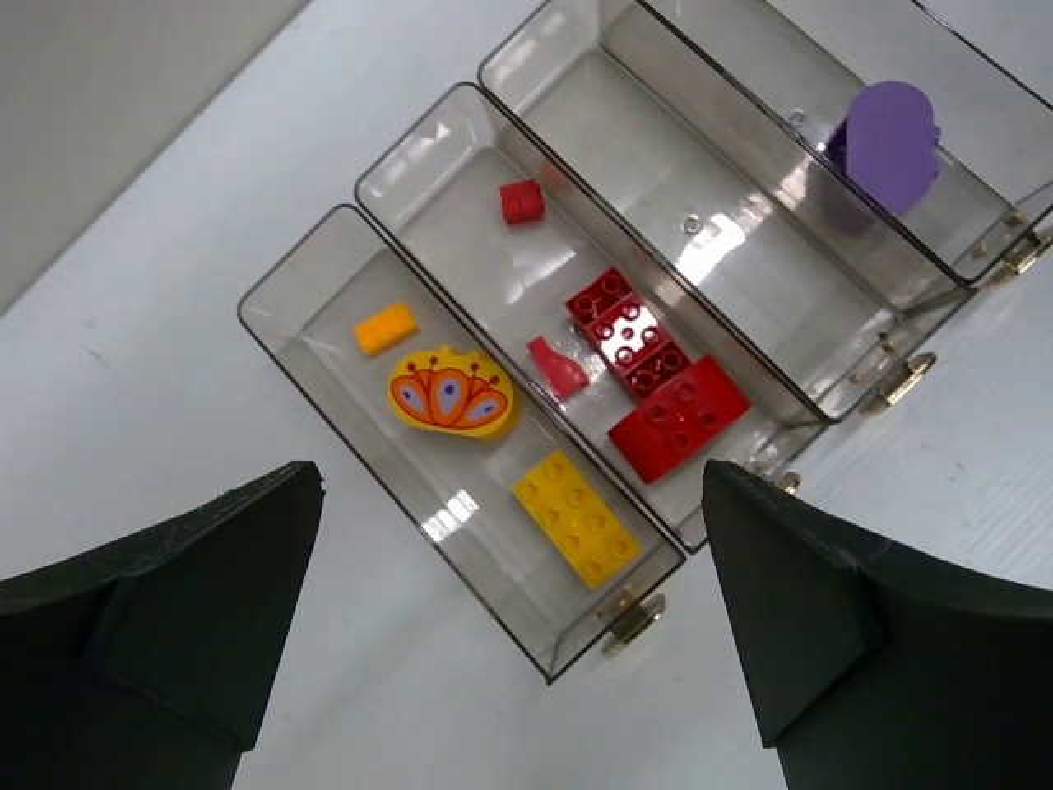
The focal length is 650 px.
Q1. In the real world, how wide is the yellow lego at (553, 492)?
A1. About 3.0 centimetres across.

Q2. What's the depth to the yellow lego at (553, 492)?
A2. I'd say 31.7 centimetres.

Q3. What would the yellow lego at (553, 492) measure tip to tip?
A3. 6.3 centimetres end to end.

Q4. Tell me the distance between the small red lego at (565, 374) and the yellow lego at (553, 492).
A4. About 5.9 centimetres.

